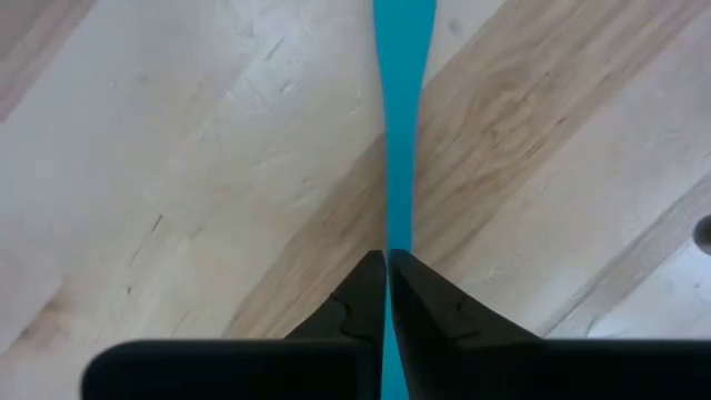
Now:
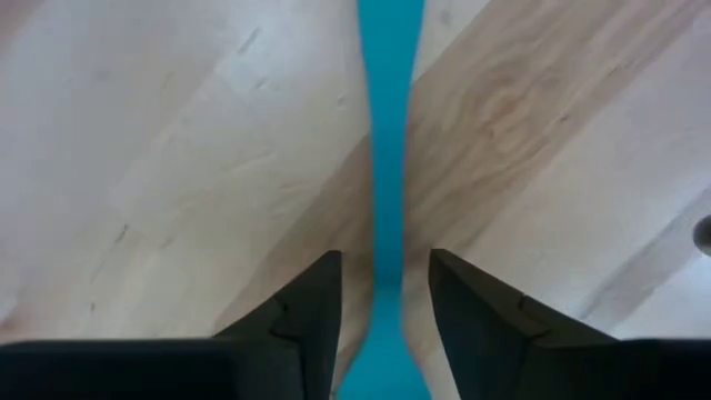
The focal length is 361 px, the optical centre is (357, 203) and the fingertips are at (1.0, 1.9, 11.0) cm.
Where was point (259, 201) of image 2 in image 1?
[280, 195]
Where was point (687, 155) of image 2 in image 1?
[677, 153]
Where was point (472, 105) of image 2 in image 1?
[478, 106]
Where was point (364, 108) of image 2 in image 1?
[379, 109]
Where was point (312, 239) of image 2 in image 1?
[328, 229]
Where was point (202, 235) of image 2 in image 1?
[228, 224]
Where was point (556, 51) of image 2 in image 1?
[555, 57]
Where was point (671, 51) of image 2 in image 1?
[664, 56]
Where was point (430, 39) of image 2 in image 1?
[440, 45]
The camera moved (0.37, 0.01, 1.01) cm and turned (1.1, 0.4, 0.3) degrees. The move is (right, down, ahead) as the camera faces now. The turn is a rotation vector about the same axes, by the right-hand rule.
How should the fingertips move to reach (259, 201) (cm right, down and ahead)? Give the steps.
Same point in image 1: (280, 195)
Lens distortion: small
With the camera's turn undone = (280, 195) rotated by (-1.1, -0.4, -0.3) degrees = (277, 202)
Parallax in x = 277 - 259 = 18 px
Pixels from centre = 277 - 357 = -80 px
Depth = (focal length * move right - pixels from centre * move ahead) / parallax = (361 * 0.37 - (-80) * 1.01) / 18 = (133.57 - (-80.8)) / 18 = 214.37 / 18 = 11.9 cm
Right of the camera = (x - centre x) * depth / focal length = (259 - 357) * 11.9 / 361 = -3.2 cm
Down from the camera = (y - centre y) * depth / focal length = (201 - 203) * 11.9 / 361 = -0.1 cm
From the fingertips = (right, down, depth) - fingertips = (-3.2, -0.1, 11.9) - (1.0, 1.9, 11.0) = (-4.2, -2.0, 0.9) cm
Is that point where the fingertips would close? no
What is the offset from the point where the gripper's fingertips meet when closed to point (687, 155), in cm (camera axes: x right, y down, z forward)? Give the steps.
Same point in image 1: (677, 153)
Lens distortion: small
With the camera's turn undone = (677, 153) rotated by (-1.1, -0.4, -0.3) degrees = (671, 159)
Parallax in x = 671 - 687 = -16 px
Pixels from centre = 671 - 357 = 314 px
Depth = (focal length * move right - pixels from centre * move ahead) / parallax = (361 * 0.37 - 314 * 1.01) / (-16) = (133.57 - 317.14) / (-16) = -183.57 / (-16) = 11.5 cm
Right of the camera ≈ 10.7 cm
Down from the camera ≈ -1.6 cm
From the fingertips = (right, down, depth) - fingertips = (10.7, -1.6, 11.5) - (1.0, 1.9, 11.0) = (9.7, -3.5, 0.5) cm
Is that point where the fingertips would close? no
